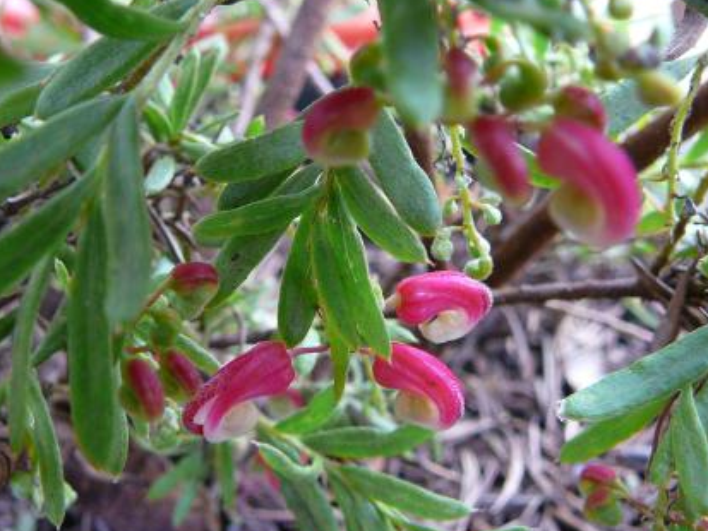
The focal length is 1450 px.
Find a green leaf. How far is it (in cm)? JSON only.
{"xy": [95, 355], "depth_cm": 14.5}
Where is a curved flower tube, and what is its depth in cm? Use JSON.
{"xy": [590, 184], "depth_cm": 13.2}
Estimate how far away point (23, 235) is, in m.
0.145
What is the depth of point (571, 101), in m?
0.137
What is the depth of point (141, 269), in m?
0.134
